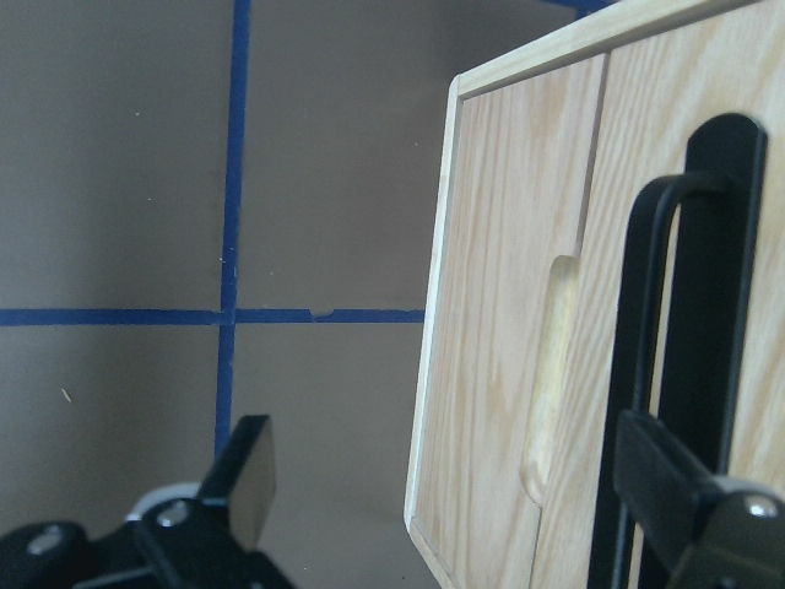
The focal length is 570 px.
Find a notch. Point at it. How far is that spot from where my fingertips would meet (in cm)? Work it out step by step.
Where the fingertips would meet: pixel (443, 432), depth: about 15.9 cm
Notch: pixel (552, 367), depth: about 28.2 cm
Forward = object depth - fingertip depth = 28.2 - 15.9 = 12.3 cm
Right of the fingertips: about 6.2 cm
Down from the fingertips: about -0.2 cm
Total distance = sqrt(forward^2 + right^2 + down^2) = sqrt(12.3^2 + 6.2^2 + (-0.2)^2) = 13.8 cm
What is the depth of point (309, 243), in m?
0.39
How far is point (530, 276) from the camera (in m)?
0.30
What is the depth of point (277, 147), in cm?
37.0
